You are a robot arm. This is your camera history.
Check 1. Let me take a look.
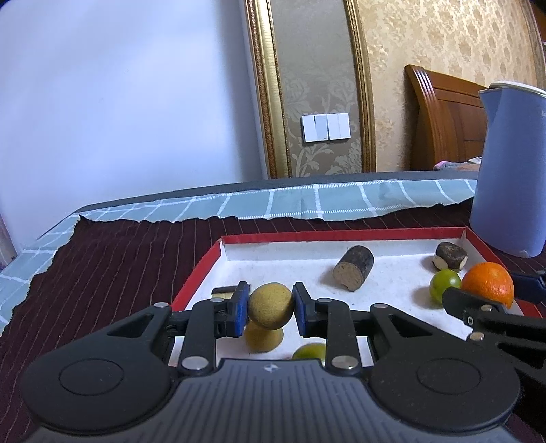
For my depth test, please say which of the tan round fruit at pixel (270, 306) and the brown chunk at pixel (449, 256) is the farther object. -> The brown chunk
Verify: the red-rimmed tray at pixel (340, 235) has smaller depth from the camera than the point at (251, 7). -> Yes
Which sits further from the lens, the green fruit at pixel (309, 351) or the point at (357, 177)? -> The point at (357, 177)
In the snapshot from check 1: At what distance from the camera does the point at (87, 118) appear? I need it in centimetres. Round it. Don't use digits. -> Sixty-nine centimetres
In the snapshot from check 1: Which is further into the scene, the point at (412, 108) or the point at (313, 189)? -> The point at (412, 108)
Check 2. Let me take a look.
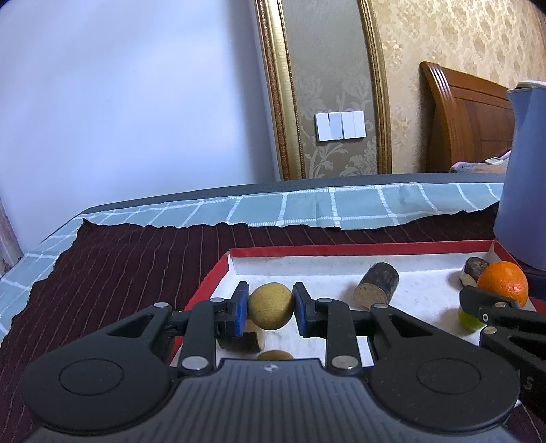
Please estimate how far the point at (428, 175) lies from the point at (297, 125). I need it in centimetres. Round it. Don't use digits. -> Forty-one centimetres
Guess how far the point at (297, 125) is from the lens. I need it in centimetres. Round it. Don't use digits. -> Seventy-three centimetres
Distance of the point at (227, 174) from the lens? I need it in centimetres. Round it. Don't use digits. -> Eighty-five centimetres
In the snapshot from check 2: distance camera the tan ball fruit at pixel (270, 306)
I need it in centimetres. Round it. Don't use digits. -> Thirteen centimetres
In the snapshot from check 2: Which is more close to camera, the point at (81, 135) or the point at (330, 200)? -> The point at (330, 200)
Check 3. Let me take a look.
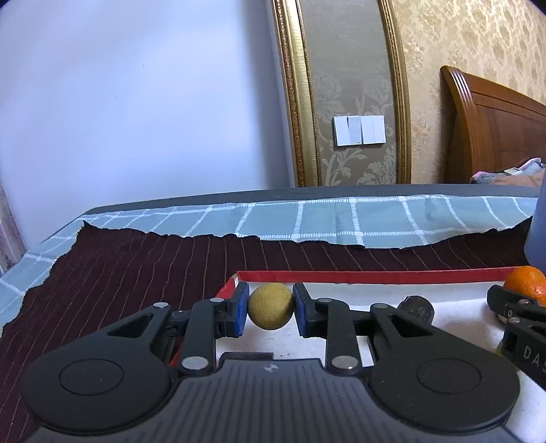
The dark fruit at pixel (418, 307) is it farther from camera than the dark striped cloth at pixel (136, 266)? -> No
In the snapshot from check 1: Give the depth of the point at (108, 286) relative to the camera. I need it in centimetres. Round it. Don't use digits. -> Twenty-nine centimetres
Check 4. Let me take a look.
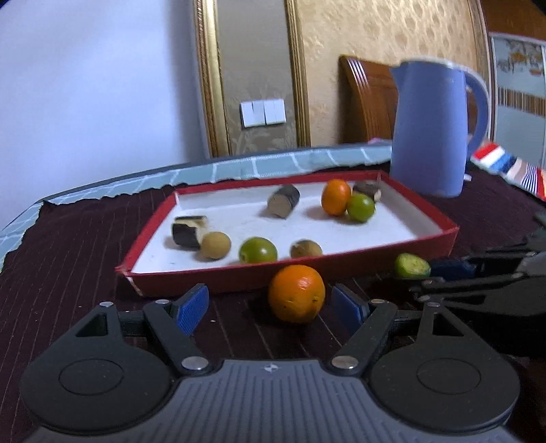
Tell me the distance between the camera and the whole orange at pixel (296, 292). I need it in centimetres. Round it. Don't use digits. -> Sixteen centimetres
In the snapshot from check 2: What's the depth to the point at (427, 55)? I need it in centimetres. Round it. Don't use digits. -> Seventy-two centimetres
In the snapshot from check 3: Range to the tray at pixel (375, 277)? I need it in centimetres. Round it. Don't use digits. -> Twenty-one centimetres
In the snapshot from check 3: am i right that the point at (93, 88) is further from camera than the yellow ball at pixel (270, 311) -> Yes
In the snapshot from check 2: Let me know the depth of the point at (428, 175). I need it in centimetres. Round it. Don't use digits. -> Fifty centimetres
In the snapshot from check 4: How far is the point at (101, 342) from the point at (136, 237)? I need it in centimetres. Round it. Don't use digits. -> Twenty-eight centimetres
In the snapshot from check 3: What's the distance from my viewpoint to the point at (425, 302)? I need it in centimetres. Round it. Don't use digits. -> Sixteen centimetres
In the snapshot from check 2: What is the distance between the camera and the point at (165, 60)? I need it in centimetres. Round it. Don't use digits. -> Sixty-six centimetres
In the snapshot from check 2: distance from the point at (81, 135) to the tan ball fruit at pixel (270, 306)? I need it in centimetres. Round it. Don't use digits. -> Ninety-seven centimetres
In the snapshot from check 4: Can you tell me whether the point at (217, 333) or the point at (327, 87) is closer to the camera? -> The point at (217, 333)
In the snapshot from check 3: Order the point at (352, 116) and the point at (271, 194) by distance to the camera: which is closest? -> The point at (271, 194)
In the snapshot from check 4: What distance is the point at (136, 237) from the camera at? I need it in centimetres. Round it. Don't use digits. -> Thirty-one centimetres
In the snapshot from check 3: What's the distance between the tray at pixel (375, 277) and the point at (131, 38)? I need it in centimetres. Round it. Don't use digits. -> Ninety-three centimetres
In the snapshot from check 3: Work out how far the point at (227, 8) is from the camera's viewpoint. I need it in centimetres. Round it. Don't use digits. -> Fifty-eight centimetres
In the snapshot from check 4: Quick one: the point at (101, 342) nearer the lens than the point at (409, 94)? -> Yes
